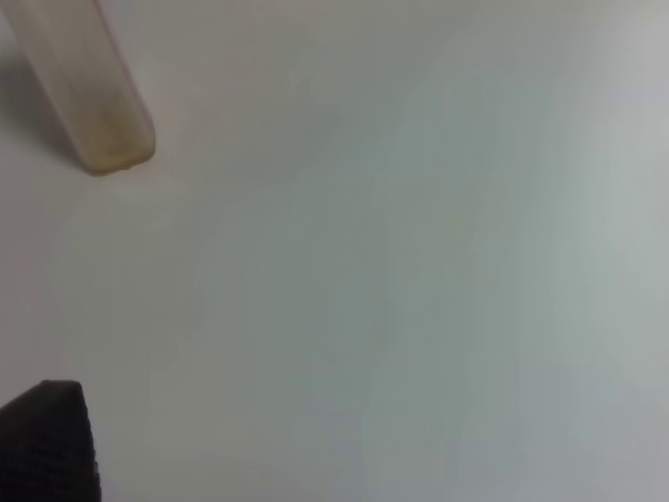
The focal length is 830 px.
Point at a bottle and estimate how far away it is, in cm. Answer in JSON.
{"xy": [73, 43], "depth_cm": 39.2}
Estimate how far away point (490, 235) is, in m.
0.43
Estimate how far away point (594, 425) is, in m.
0.36
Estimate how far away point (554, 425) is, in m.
0.36
